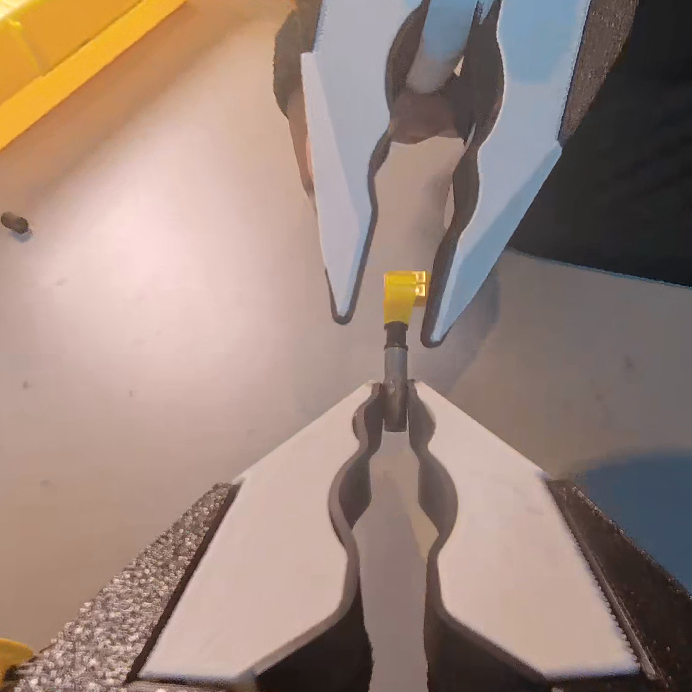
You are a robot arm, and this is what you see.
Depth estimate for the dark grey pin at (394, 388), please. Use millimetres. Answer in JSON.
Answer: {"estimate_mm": 142}
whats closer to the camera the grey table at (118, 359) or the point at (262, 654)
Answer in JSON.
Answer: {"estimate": "point at (262, 654)"}
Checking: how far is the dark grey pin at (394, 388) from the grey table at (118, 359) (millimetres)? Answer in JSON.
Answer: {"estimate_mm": 137}
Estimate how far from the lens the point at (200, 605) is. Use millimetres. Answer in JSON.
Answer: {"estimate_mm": 69}
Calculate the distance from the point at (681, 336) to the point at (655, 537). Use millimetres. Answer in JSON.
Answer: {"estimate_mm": 93}
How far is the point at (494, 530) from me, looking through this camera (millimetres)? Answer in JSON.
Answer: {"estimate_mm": 78}
